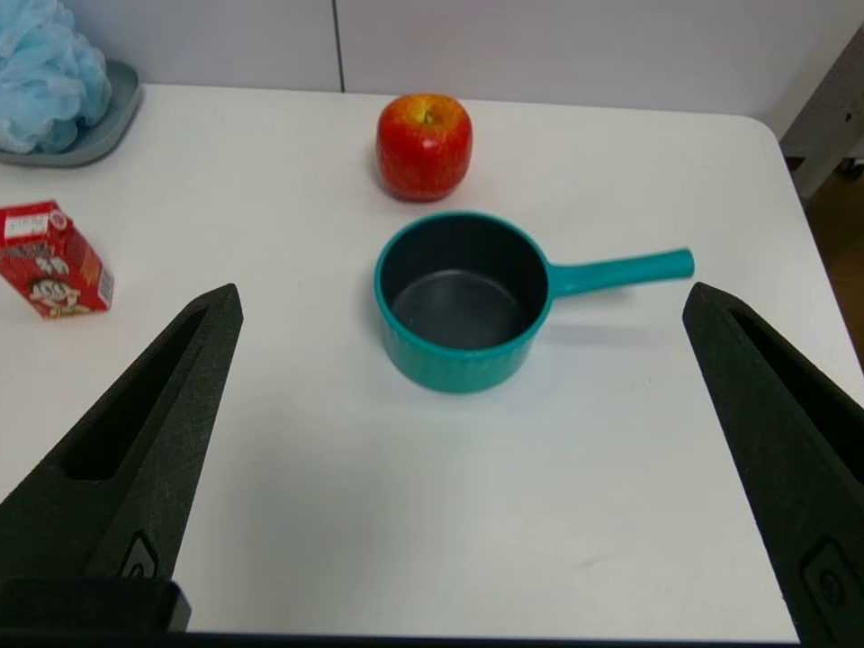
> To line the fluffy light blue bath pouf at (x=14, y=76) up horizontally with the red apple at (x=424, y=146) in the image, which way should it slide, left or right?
Right.
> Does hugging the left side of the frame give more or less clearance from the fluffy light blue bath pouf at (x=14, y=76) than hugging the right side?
Less.
